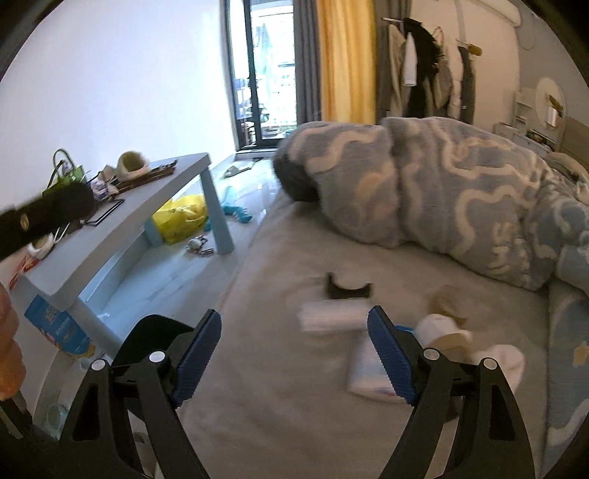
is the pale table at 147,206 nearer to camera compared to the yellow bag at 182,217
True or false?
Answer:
true
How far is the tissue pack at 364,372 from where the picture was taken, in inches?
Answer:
6.0 in
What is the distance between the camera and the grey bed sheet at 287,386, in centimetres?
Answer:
16.2 cm
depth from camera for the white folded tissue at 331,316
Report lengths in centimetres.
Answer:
18.5 cm
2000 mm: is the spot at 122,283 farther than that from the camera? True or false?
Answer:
false
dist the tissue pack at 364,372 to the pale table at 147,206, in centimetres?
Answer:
58.1 cm
